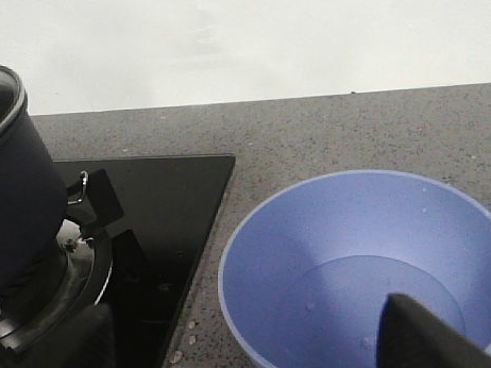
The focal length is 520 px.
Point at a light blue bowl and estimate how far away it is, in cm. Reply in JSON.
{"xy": [314, 262], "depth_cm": 33.9}
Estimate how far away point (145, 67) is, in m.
0.565
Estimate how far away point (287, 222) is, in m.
0.327
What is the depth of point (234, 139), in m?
0.510
